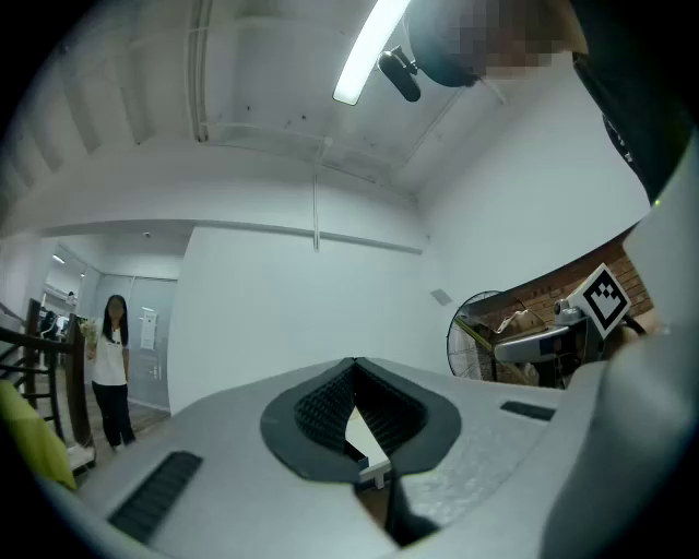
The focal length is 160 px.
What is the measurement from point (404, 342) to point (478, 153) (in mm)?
2450

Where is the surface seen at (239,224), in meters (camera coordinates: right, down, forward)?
(-0.921, -0.447, 1.171)

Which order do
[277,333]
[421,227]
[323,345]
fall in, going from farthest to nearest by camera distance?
[421,227] → [323,345] → [277,333]

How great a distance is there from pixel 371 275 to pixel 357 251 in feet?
0.902

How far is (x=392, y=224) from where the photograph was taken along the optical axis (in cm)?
192.3

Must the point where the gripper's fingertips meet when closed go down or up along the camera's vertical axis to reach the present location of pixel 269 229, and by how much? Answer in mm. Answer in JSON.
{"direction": "up", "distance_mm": 467}

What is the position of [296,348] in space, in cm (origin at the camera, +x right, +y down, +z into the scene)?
(-38.1, 48.7, 105.6)

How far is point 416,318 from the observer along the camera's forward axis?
63.79 inches

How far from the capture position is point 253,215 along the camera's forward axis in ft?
3.953

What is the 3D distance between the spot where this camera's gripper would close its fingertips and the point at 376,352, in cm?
132.5

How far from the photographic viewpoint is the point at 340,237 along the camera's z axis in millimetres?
1537

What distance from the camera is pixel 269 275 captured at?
1156mm

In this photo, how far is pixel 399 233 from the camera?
6.289 ft

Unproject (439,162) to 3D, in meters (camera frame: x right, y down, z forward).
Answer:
(1.224, -1.626, 1.859)

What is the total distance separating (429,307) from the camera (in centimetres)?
176.7

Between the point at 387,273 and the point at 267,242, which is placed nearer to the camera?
the point at 267,242

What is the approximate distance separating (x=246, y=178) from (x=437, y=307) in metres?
2.448

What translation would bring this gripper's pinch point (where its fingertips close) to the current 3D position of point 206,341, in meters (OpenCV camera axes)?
(-0.935, 0.350, 0.709)

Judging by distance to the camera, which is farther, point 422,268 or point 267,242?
point 422,268

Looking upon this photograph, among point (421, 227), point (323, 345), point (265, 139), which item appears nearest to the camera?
point (323, 345)

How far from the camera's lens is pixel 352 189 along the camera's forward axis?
1847 millimetres

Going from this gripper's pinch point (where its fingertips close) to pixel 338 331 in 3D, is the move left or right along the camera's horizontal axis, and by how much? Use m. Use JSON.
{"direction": "left", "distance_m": 0.113}

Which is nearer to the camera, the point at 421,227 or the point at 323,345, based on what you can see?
the point at 323,345

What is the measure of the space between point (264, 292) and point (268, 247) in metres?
0.372

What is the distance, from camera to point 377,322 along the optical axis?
1.405 meters

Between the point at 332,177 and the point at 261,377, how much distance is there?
208.3 centimetres

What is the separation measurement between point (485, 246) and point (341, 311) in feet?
5.232
